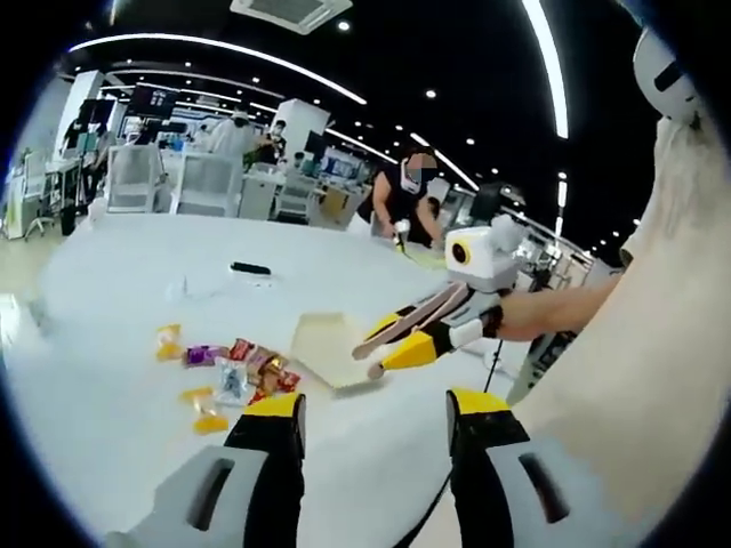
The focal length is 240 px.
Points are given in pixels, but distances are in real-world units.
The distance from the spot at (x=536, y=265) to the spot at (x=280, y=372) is 5.7 m.
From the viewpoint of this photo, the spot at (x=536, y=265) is 4.5 m away.
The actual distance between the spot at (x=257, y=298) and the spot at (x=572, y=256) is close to 6.1 m.
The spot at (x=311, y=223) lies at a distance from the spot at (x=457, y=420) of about 4.0 m.
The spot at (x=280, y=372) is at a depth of 0.4 m.
